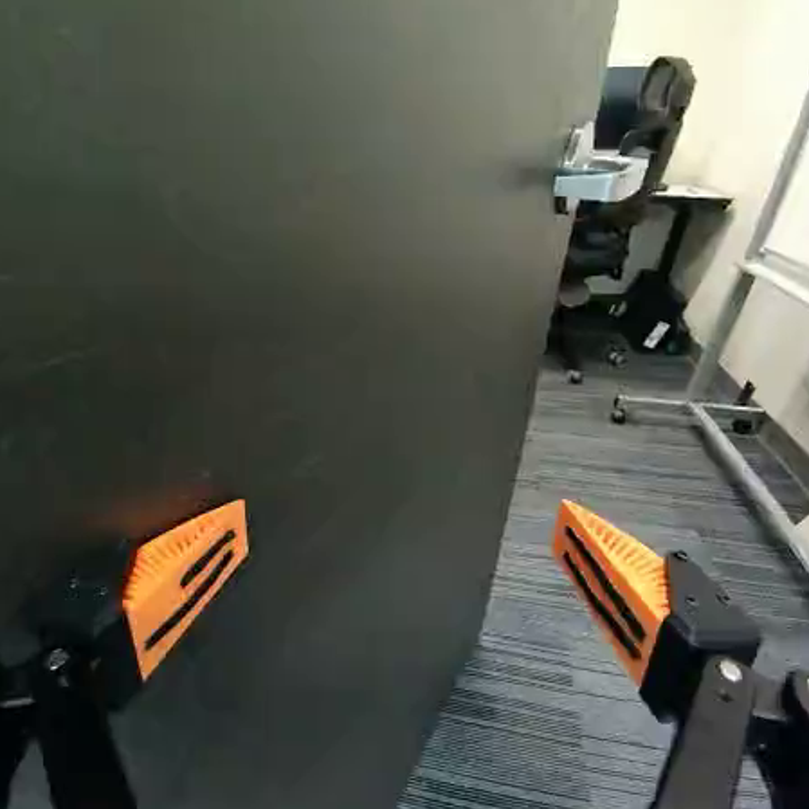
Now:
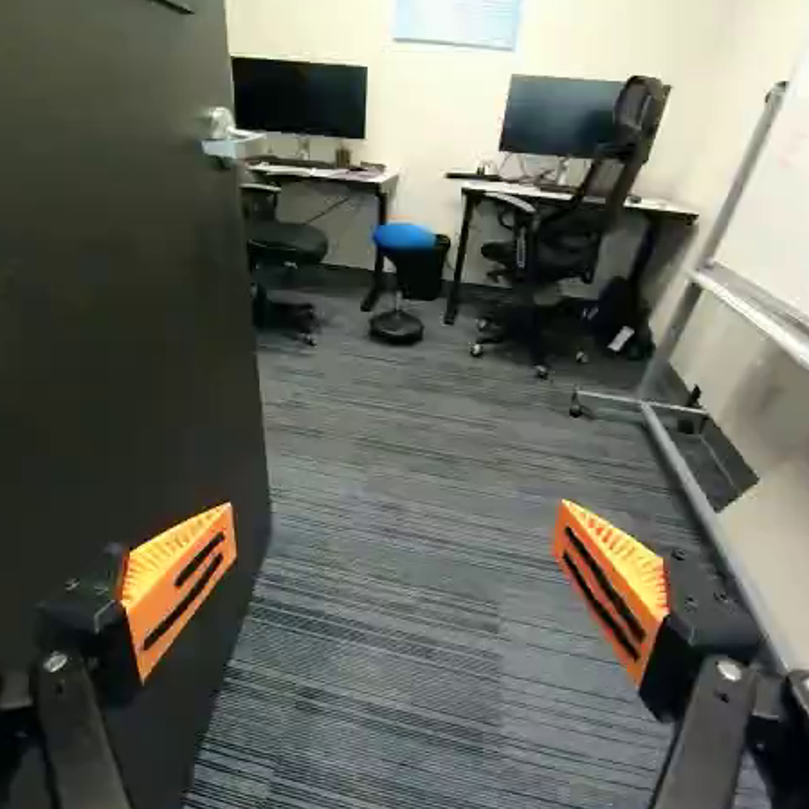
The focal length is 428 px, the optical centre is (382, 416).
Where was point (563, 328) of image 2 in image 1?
[588, 327]
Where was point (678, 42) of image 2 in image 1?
[692, 21]
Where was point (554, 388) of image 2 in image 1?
[588, 393]
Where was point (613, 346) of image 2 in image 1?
[648, 344]
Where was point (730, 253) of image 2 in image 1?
[783, 238]
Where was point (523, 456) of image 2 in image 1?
[569, 473]
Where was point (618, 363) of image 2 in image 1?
[657, 361]
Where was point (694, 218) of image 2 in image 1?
[728, 203]
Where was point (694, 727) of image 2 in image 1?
on the gripper
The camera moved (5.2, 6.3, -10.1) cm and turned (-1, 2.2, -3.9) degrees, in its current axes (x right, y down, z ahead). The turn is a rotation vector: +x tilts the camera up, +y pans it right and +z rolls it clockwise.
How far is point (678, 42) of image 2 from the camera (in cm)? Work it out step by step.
Same point in image 1: (692, 21)
Lens distortion: too large to triangulate
Depth by eye ~ 229.1 cm
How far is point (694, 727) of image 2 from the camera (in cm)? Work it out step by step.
Same point in image 1: it moves with the camera, so can't triangulate
Depth by eye ~ 8.9 cm
